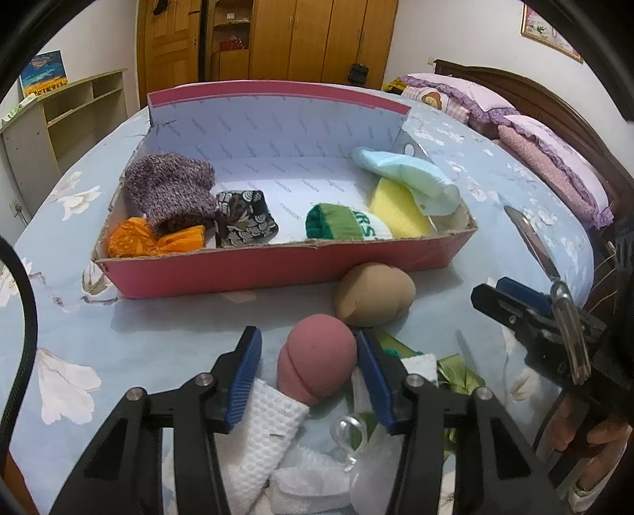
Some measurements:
distance camera to the spot at pixel (491, 183)	38.7 centimetres.
measured depth of the spot at pixel (336, 69)	206.7 centimetres.
the spot at pixel (266, 266) camera depth	13.6 centimetres.
the spot at pixel (203, 277) z distance from camera	13.2 centimetres.
the spot at pixel (463, 338) z-depth	15.4 centimetres.
the spot at pixel (317, 247) or the spot at pixel (198, 410) farther away	The spot at pixel (317, 247).
